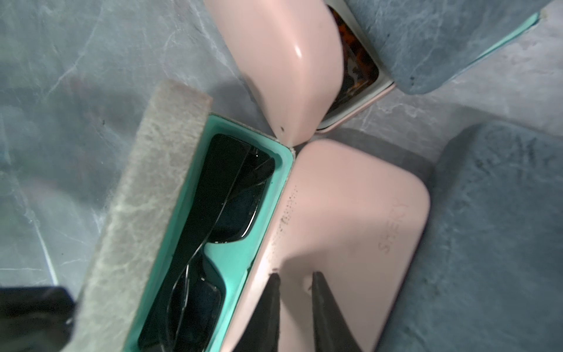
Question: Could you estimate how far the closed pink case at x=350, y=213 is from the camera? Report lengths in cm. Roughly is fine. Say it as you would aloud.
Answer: nine centimetres

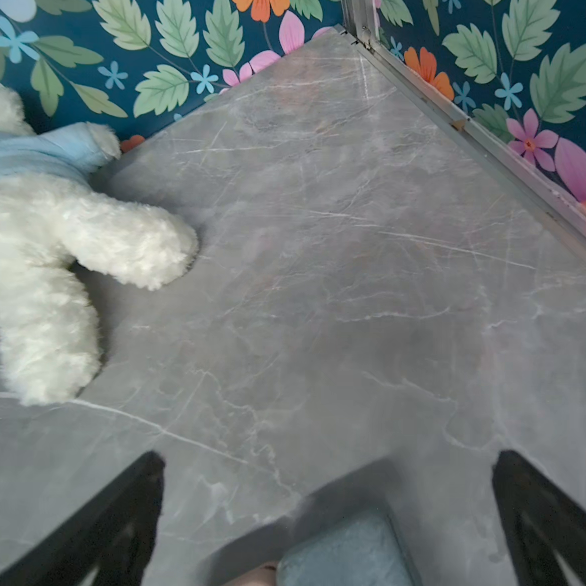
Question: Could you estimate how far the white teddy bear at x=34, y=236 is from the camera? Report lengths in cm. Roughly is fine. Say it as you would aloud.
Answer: twenty-six centimetres

